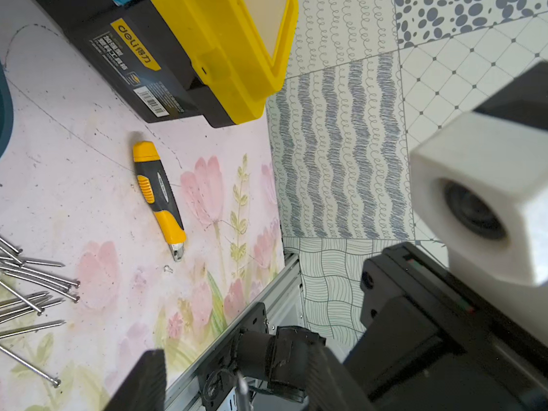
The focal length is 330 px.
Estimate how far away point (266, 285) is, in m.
0.657
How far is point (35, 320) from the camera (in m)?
0.285
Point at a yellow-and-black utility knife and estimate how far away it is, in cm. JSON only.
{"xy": [150, 171], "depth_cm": 38.2}
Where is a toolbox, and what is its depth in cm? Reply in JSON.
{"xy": [189, 46], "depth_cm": 26.8}
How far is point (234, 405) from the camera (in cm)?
53.0
